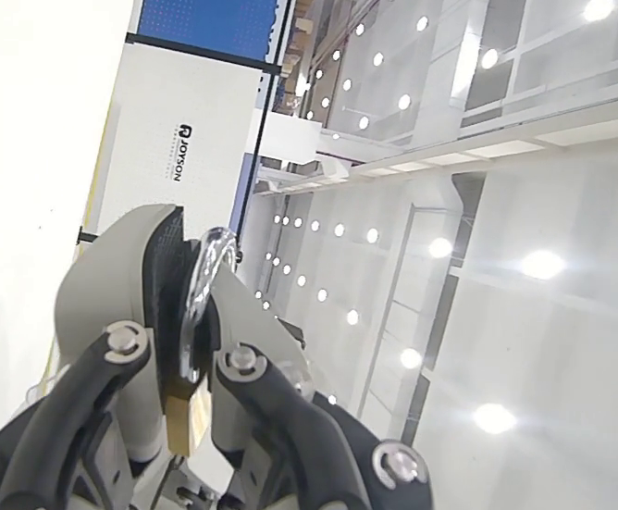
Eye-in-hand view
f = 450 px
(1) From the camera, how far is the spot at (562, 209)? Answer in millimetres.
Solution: Looking through the camera, the spot at (562, 209) is about 7318 mm away.
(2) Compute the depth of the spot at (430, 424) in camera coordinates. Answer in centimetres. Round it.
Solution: From the lens, the spot at (430, 424) is about 807 cm away.
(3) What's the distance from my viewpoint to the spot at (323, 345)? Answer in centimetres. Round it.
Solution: The camera sees the spot at (323, 345) at a depth of 959 cm.
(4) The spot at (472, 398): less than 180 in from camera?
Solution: No
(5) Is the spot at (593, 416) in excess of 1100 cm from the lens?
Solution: No
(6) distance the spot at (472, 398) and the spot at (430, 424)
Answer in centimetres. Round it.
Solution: Measured in 3D, the distance from the spot at (472, 398) to the spot at (430, 424) is 85 cm.
